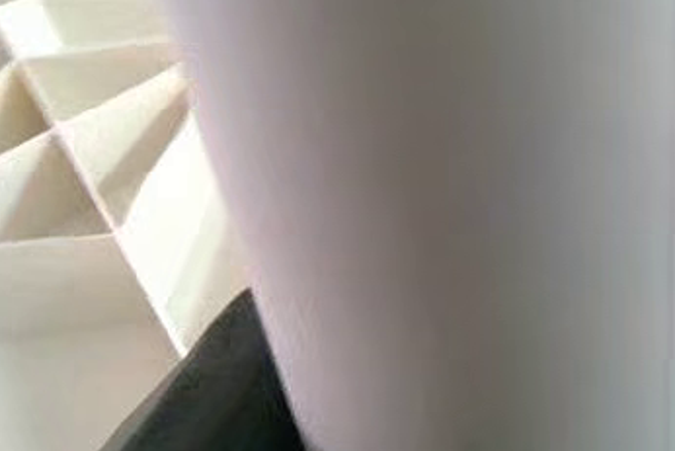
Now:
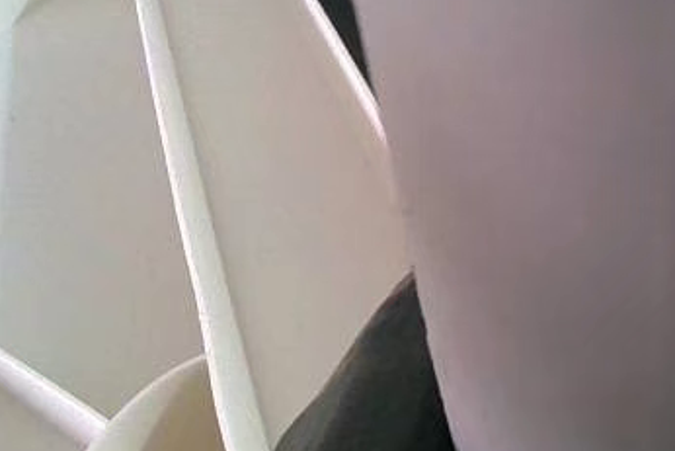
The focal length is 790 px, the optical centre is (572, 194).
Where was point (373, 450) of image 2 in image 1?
on the gripper
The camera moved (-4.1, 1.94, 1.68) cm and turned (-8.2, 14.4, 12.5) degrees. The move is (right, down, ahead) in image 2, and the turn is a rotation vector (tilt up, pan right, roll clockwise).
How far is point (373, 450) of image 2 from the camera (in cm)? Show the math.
Match in image 1: it moves with the camera, so can't triangulate
Depth ≈ 5.9 cm
